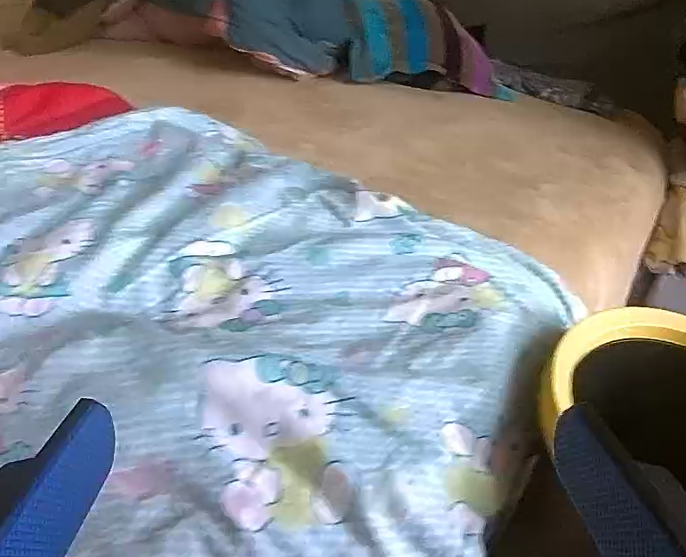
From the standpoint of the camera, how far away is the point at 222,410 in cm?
30.8

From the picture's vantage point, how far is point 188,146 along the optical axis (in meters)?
0.63

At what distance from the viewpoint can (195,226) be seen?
1.533ft

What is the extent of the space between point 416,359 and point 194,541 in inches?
7.81

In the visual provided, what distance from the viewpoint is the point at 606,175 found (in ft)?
2.78

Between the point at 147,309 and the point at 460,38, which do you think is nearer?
the point at 147,309

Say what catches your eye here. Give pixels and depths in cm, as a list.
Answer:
- light-blue Hello Kitty blanket (127, 314): 39.0 cm

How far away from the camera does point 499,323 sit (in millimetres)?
415

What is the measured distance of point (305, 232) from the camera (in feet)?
1.64

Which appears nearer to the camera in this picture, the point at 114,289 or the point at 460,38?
the point at 114,289

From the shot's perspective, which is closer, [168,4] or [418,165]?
[418,165]

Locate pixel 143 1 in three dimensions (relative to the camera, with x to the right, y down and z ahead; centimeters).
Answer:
(-59.8, -82.7, 140.8)

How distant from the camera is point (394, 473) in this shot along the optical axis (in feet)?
0.94

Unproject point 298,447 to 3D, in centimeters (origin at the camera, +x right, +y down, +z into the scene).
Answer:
(-2.5, 9.4, 29.4)

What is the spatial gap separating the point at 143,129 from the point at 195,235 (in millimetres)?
279

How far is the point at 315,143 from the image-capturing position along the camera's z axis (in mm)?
799

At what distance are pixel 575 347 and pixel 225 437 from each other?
25.7 centimetres

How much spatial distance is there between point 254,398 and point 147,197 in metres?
0.29
